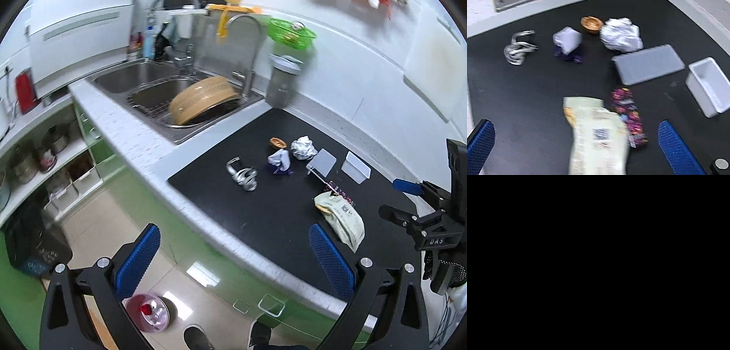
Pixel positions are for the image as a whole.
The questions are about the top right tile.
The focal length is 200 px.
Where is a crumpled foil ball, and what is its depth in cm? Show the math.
Location: (620, 35)
Opposite edges: (620, 18), (622, 52)
Apparent size = √((622 - 620)² + (52 - 18)²) = 34 px
Real size ≈ 5.2 cm
Depth = focal length · real size / apparent size = 200 · 5.2 / 34 = 30.6 cm
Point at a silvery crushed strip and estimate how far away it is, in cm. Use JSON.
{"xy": [518, 50], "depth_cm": 30.7}
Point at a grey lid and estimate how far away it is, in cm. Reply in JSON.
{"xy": [648, 63], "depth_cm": 28.9}
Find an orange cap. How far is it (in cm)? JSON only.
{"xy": [592, 24], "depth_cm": 34.4}
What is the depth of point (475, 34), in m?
0.36
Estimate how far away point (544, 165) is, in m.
0.21
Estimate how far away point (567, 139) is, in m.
0.23
